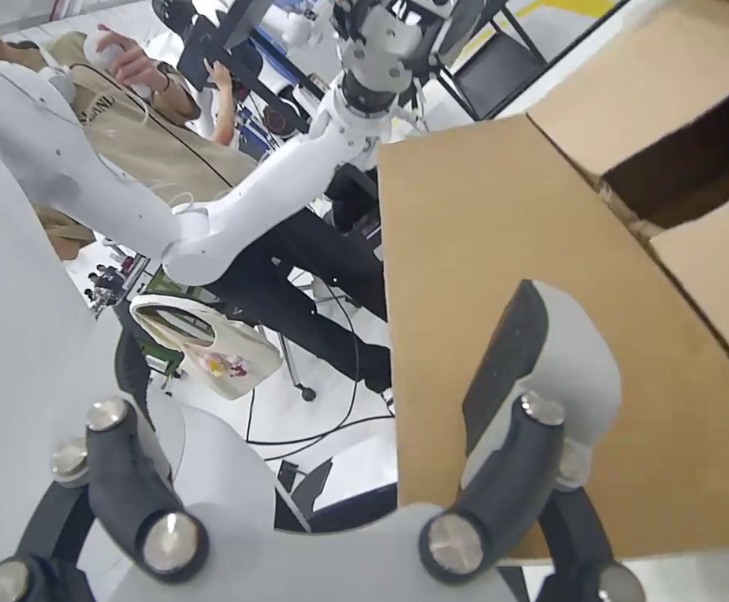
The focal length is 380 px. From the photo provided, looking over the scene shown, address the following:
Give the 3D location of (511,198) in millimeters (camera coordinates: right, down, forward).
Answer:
(84, -56, 227)

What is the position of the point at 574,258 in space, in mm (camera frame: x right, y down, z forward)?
(99, -18, 189)

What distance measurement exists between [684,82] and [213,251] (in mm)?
546

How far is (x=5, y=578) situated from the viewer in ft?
0.187

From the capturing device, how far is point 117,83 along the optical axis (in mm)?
764

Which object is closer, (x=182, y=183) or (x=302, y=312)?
(x=182, y=183)

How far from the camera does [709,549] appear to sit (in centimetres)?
11.3

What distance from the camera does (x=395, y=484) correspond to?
0.739 metres

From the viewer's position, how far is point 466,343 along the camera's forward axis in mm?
172

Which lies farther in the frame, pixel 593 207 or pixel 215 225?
pixel 215 225

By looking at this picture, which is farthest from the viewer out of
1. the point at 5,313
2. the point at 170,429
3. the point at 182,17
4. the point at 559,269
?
the point at 182,17

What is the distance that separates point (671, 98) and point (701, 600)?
0.283 metres

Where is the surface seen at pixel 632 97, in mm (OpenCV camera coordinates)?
(158, -118, 224)

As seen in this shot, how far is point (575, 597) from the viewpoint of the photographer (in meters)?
0.071

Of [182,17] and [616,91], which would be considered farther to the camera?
[182,17]

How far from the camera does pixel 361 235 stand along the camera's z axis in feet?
4.913

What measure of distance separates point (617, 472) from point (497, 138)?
222 millimetres

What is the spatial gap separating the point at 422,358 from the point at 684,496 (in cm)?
9.4

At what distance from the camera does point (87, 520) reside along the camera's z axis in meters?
0.075

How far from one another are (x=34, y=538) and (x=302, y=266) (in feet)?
3.485

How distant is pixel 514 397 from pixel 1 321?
1.118 feet

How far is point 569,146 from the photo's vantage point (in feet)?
0.797

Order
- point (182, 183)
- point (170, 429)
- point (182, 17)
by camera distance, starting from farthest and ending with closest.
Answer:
point (182, 17)
point (182, 183)
point (170, 429)
